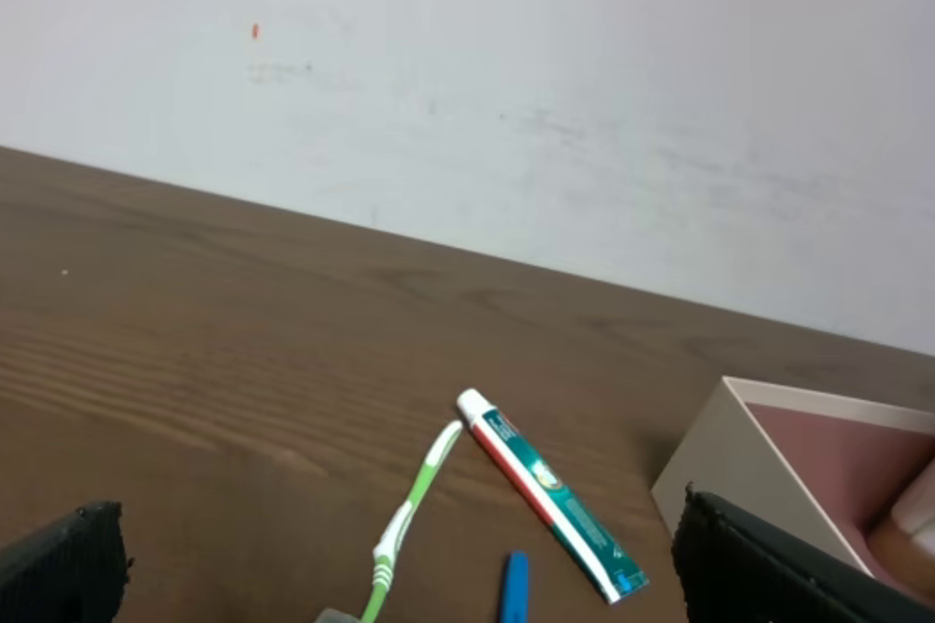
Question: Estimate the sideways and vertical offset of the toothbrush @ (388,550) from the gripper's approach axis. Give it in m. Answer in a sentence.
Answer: The sideways and vertical offset from the gripper's axis to the toothbrush @ (388,550) is 0.001 meters to the left and 0.148 meters down.

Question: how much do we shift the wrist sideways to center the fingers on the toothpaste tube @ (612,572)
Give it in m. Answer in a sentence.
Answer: The lateral offset of the toothpaste tube @ (612,572) from the gripper fingertips is 0.113 meters to the right.

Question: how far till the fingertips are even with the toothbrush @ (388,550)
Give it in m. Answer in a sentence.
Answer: Only counting the approach direction, the toothbrush @ (388,550) is forward of the fingertip plane by 0.130 meters.

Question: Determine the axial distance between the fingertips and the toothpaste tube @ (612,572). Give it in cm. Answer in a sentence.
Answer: The gripper's remaining advance to be level with the toothpaste tube @ (612,572) is 13.5 centimeters.

